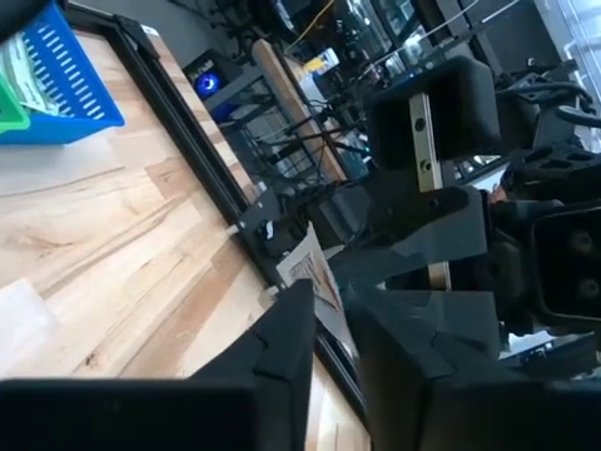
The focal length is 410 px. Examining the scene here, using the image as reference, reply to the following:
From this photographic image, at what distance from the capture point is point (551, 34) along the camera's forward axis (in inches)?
157.38

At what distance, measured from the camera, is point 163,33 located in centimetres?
310.2

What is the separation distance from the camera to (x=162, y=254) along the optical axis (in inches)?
16.45

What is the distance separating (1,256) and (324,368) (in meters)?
0.485

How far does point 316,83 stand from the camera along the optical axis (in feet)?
6.824

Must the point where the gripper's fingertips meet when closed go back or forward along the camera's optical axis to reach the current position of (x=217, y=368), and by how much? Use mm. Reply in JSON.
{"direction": "back", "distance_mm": 49}

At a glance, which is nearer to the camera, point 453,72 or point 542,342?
point 453,72

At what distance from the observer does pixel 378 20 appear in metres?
3.977

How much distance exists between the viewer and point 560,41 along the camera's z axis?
393.7cm

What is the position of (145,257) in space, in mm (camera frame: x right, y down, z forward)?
(-151, 31, 392)

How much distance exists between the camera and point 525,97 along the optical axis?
0.375 m

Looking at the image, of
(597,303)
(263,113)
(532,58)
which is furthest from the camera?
(532,58)

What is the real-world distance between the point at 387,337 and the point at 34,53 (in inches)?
16.80

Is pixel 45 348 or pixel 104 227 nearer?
pixel 45 348

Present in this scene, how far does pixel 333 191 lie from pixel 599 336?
401 millimetres

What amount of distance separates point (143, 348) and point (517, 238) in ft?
0.952

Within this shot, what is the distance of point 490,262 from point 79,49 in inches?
14.99

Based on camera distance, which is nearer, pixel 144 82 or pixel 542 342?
pixel 144 82

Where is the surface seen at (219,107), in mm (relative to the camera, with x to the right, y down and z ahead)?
(-365, -533, 1830)

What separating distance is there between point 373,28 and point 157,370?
4.264m

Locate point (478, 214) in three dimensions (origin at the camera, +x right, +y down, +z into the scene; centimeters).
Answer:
(7.2, -0.4, 16.5)

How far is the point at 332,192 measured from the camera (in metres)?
0.545

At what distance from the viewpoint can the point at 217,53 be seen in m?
2.347

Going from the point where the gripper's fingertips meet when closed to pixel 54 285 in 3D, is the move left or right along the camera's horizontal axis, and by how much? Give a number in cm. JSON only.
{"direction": "left", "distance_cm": 18.8}

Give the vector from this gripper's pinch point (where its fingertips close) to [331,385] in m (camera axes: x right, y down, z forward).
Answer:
(0.038, 0.227, 0.514)

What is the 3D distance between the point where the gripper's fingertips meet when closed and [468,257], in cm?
9.4

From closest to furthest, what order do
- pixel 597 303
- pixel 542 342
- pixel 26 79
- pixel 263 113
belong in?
pixel 597 303
pixel 26 79
pixel 542 342
pixel 263 113
